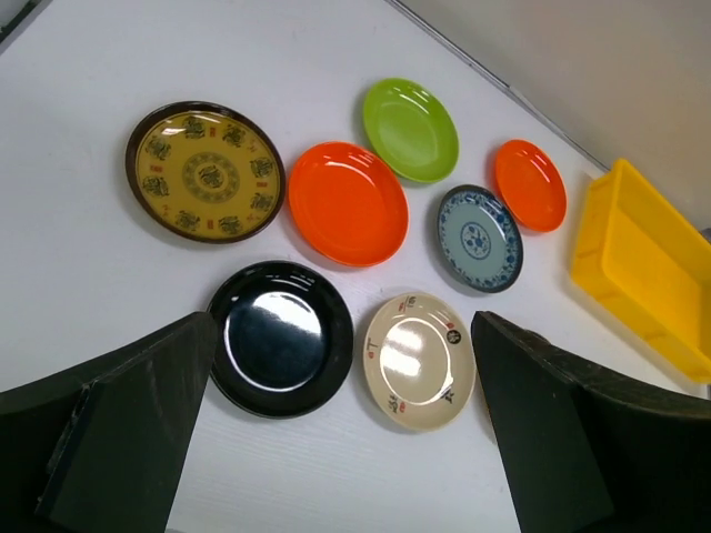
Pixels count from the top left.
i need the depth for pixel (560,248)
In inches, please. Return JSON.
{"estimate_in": 26.3}
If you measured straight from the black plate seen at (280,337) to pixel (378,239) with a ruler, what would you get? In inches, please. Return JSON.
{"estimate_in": 6.5}
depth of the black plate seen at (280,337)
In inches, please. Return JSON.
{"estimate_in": 16.7}
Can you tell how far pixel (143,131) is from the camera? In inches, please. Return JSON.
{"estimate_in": 15.8}
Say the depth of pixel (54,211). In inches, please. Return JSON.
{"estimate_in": 14.2}
